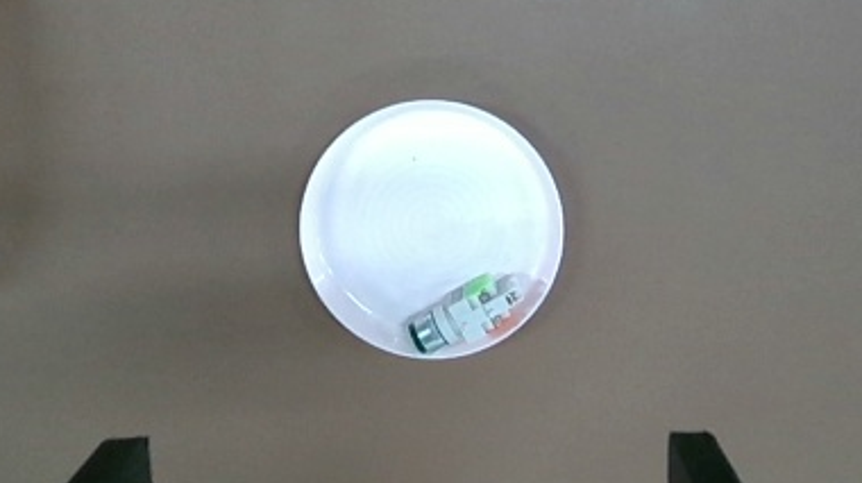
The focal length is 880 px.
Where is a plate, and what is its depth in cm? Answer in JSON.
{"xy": [429, 207], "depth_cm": 63.0}
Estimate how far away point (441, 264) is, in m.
0.633
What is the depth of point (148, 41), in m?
0.623
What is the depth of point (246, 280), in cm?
64.1
